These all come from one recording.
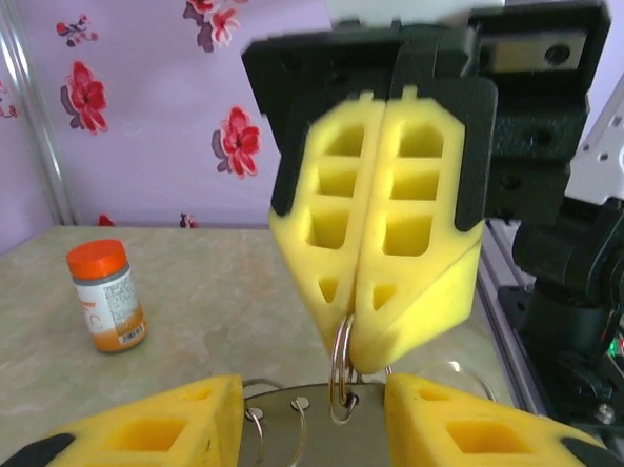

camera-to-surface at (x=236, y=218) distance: 756 mm
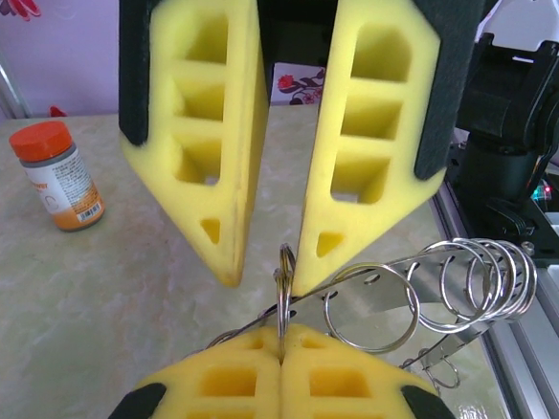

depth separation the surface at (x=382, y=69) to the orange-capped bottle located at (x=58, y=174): 288 mm
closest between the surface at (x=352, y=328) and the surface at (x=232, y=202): The surface at (x=232, y=202)
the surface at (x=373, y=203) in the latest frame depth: 77 mm
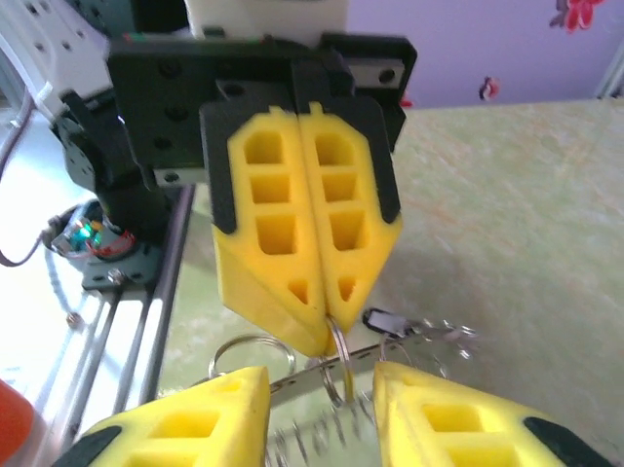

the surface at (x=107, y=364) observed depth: 306 mm
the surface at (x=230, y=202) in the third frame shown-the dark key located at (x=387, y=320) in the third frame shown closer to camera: The surface at (x=230, y=202) in the third frame shown
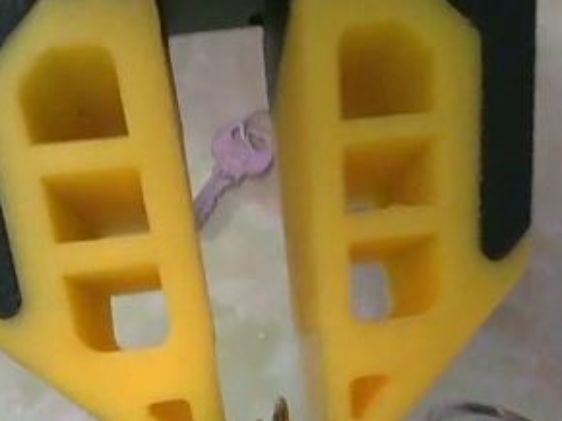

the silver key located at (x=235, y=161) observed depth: 302 mm
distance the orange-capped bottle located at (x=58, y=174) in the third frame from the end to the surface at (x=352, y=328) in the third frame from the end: 311 mm
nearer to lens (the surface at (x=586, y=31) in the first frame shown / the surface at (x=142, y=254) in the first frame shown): The surface at (x=586, y=31) in the first frame shown
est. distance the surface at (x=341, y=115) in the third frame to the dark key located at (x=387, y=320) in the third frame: 247 mm
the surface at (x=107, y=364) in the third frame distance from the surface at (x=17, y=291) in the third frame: 137 mm
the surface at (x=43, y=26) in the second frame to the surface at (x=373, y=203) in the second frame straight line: 775 mm
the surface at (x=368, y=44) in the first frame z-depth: 116 mm
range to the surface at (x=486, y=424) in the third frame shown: 66 mm
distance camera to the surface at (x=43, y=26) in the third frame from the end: 639 mm
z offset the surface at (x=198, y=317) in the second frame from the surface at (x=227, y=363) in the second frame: 233 mm
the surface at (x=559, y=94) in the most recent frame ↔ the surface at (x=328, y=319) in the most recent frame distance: 291 mm
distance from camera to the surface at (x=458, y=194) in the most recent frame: 88 mm
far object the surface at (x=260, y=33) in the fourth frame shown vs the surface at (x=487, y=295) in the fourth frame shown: The surface at (x=260, y=33) in the fourth frame shown
